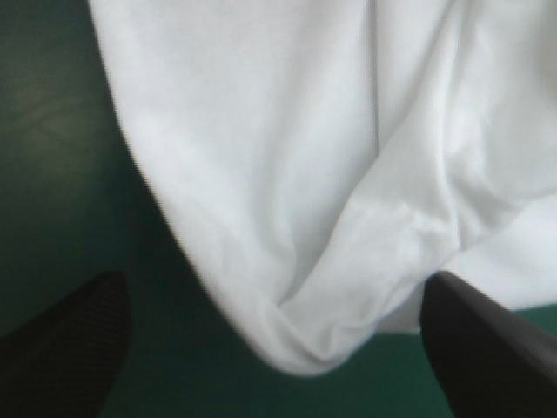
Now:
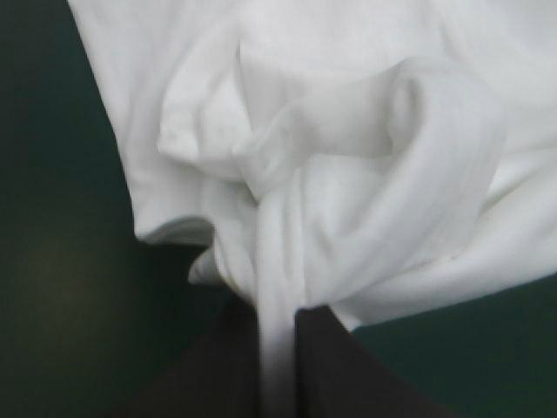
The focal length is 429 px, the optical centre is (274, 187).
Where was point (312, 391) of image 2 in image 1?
on the gripper
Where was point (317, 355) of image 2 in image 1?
on the gripper
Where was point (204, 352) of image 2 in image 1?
on the gripper
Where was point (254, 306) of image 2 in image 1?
on the gripper
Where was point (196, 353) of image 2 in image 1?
on the gripper
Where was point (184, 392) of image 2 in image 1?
on the gripper
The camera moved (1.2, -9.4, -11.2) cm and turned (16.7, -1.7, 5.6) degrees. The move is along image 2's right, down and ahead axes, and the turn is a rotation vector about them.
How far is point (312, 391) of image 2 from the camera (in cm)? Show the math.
Match in image 1: it moves with the camera, so can't triangulate
Estimated depth ~ 6.5 cm
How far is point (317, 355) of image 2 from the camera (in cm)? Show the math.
Match in image 1: it moves with the camera, so can't triangulate
Estimated depth ~ 7.5 cm
